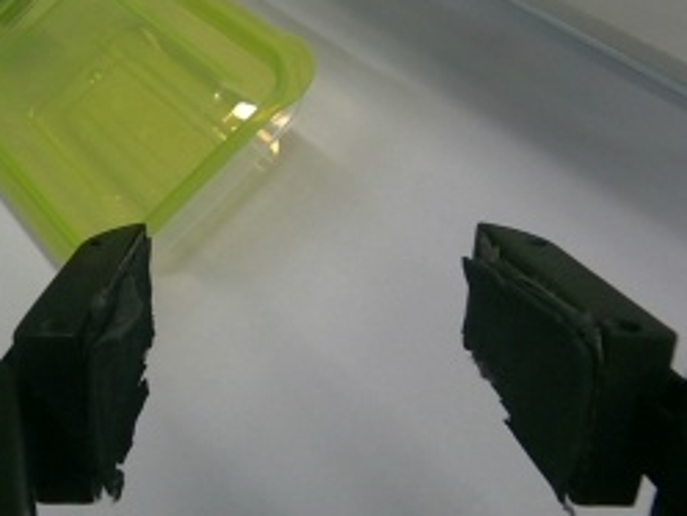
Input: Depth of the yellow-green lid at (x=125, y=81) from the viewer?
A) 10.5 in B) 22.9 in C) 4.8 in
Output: A)
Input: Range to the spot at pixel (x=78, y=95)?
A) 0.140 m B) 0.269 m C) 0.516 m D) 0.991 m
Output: B)
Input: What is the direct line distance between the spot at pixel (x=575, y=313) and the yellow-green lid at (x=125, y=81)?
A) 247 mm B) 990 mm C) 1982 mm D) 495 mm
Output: A)
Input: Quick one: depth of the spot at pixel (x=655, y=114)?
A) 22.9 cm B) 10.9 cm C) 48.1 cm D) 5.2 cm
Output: A)
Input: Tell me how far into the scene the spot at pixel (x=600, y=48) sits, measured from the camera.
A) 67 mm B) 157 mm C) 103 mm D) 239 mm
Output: D)
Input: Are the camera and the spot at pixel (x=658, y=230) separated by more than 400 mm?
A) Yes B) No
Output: B)
